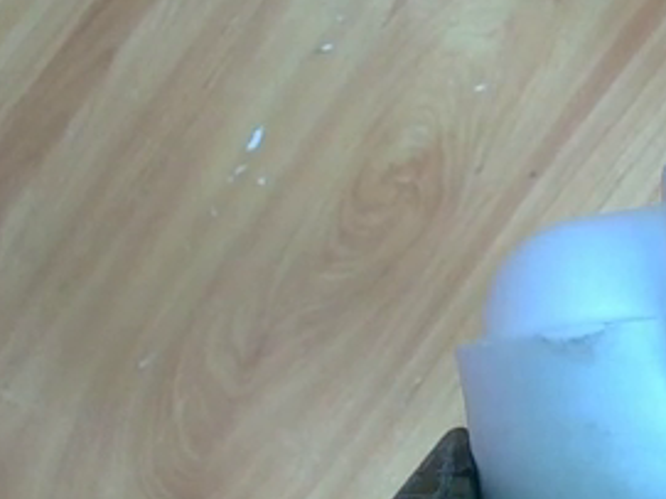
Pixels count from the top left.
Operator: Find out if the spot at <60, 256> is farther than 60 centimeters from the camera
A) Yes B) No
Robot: B)
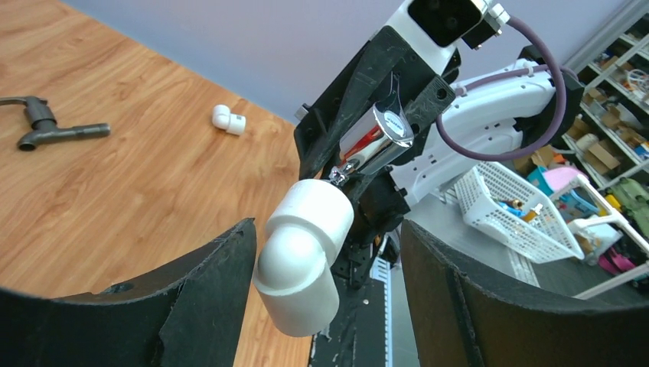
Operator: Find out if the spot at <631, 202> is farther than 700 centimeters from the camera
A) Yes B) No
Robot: B)
